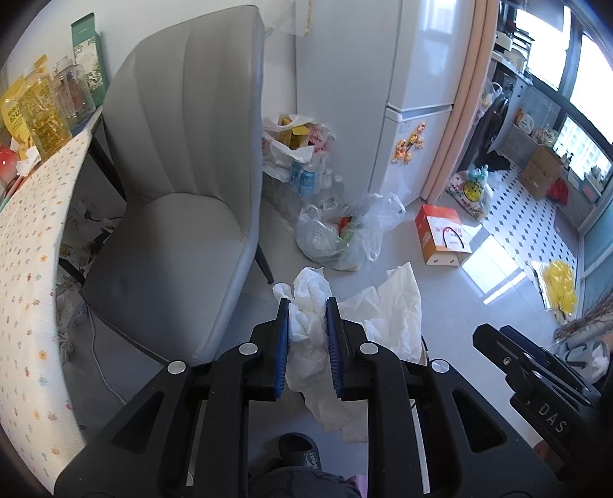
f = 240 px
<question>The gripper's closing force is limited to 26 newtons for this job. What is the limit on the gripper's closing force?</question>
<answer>The closing force is limited to 26 newtons.</answer>
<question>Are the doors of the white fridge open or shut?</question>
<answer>Shut.</answer>
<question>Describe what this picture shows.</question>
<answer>A black gripper holds a crumpled white cloth or tissue-like item above a shiny grey floor, with a grey chair, a table, plastic bags and a white fridge around it.</answer>
<question>At what distance from the camera does the glossy floor at pixel x=479, y=299 appear in metres?</question>
<answer>0.845</answer>
<question>Taking 0.4 meters as the threshold, is the white fridge at pixel x=368, y=96 beyond it from the camera? (Y/N)</question>
<answer>Y.</answer>
<question>From the camera, how far is the point at pixel x=441, y=238 in metres?</question>
<answer>0.885</answer>
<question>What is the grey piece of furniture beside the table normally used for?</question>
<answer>It is a chair, used for sitting on.</answer>
<question>What is the depth value of the grey upholstered chair at pixel x=180, y=184 in metres?</question>
<answer>0.554</answer>
